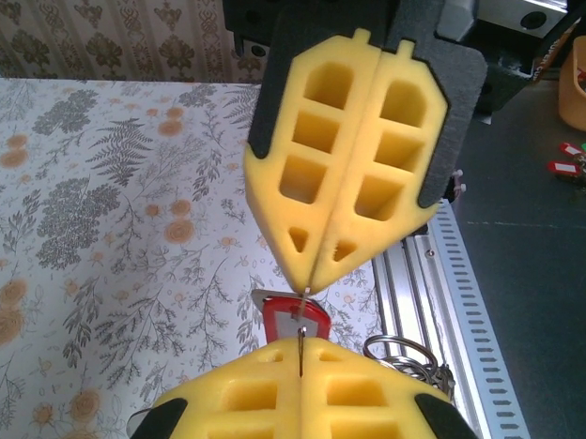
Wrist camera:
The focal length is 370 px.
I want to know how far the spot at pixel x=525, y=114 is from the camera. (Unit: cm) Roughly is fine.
68 cm
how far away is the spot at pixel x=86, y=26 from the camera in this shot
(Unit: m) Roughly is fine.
0.68 m
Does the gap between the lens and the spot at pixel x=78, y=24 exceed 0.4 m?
yes
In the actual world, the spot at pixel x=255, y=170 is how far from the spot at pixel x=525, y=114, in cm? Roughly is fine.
76 cm
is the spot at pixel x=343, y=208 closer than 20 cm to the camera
yes
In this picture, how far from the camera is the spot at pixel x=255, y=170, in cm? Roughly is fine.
9 cm
